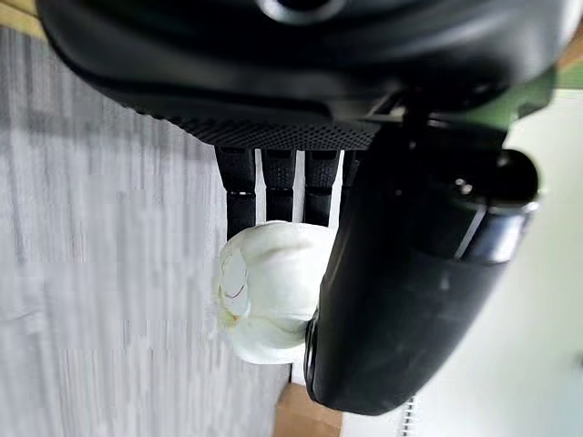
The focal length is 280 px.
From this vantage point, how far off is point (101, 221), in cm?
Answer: ~77.0 cm
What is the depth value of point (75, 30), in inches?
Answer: ~1.7 in
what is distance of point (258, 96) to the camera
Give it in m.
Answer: ~0.049 m
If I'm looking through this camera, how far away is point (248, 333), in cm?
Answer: ~11.5 cm
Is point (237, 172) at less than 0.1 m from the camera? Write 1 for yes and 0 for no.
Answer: 0
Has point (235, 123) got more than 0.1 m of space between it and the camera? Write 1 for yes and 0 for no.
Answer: 0
